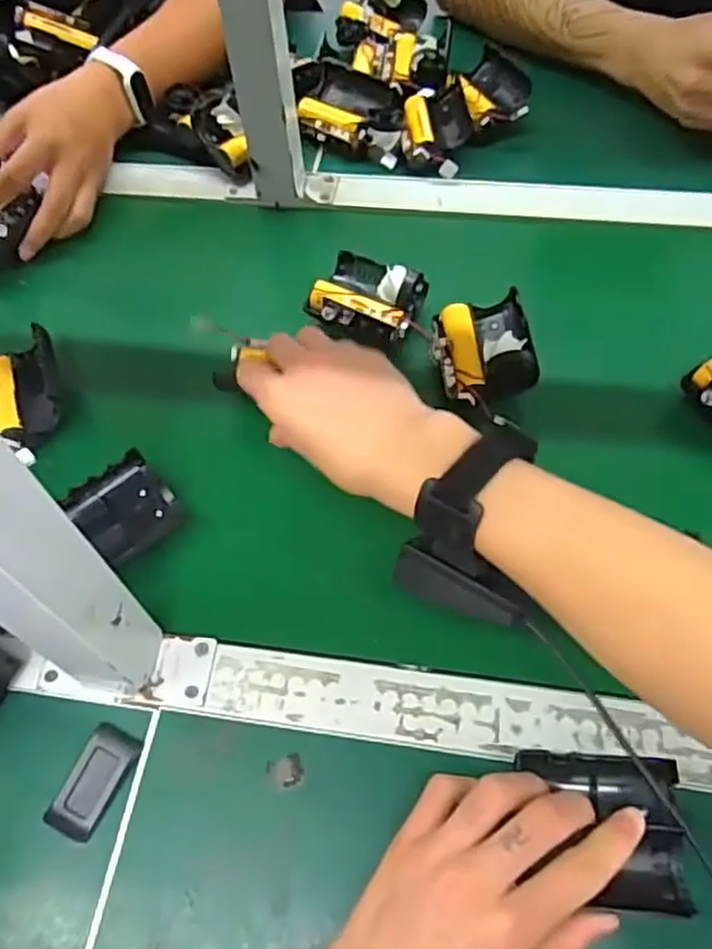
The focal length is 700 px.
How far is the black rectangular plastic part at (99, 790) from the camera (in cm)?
38.4
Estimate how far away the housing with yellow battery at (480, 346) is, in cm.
50.5
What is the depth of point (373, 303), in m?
0.527
